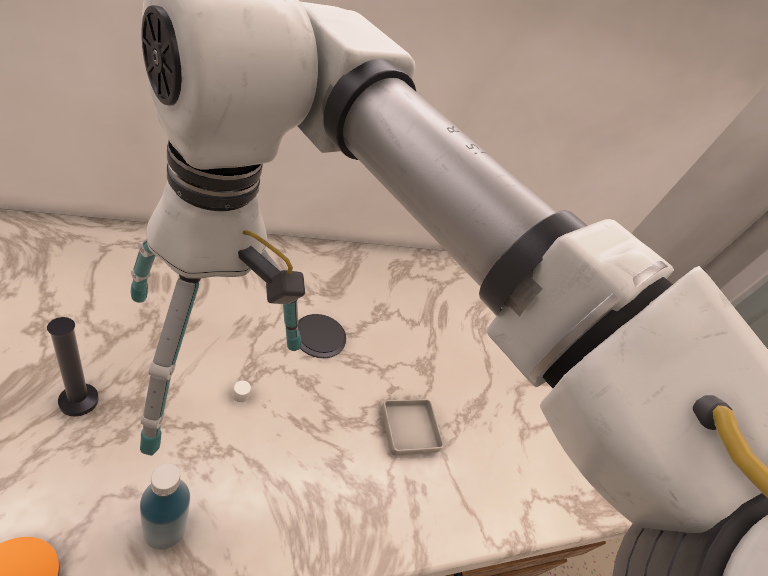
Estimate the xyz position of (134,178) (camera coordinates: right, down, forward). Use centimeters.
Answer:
(-49.8, -21.9, 92.5)

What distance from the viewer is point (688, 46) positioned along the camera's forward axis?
0.988 meters

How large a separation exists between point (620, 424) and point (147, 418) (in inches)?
13.30

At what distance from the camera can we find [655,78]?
3.378 feet

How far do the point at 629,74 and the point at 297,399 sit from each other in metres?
0.973

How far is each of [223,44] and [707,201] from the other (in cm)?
244.6

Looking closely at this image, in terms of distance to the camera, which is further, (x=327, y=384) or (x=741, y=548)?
(x=327, y=384)

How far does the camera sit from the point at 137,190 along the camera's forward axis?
94.6 cm

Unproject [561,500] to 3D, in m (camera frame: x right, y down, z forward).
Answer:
(0.334, 0.400, 0.873)

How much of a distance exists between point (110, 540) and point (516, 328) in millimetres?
658

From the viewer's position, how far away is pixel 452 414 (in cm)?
92.7

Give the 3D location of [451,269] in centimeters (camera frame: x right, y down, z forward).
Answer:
(18.2, -5.0, 125.2)

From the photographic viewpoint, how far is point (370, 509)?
2.450ft

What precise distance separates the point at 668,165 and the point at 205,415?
1.282m

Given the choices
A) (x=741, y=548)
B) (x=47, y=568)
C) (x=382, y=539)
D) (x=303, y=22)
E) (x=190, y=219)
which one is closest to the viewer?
(x=741, y=548)

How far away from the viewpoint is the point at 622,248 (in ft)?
0.641

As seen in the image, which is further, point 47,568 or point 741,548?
point 47,568

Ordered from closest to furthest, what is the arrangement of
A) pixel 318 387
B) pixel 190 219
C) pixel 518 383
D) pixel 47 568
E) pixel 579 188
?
pixel 190 219 < pixel 47 568 < pixel 318 387 < pixel 518 383 < pixel 579 188

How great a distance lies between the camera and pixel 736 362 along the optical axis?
161 millimetres

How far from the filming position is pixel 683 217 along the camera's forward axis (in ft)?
7.052

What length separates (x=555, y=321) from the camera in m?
0.197

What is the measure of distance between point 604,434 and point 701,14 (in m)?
1.137

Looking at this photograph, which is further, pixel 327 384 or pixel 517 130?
pixel 517 130
